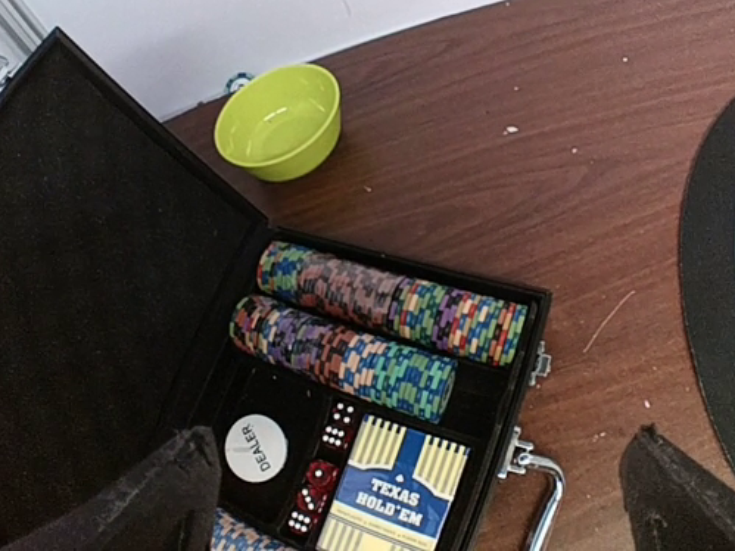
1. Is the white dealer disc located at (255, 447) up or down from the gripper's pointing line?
down
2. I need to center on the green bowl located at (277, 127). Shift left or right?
left
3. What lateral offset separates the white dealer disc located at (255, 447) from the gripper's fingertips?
left 4.3 inches
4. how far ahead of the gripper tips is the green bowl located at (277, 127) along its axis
approx. 14.2 inches
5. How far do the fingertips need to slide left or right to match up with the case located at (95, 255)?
left 7.8 inches
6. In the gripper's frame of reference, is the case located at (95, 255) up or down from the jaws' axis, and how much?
down 1.8 inches
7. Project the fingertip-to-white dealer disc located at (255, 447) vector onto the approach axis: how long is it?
approx. 5.4 inches
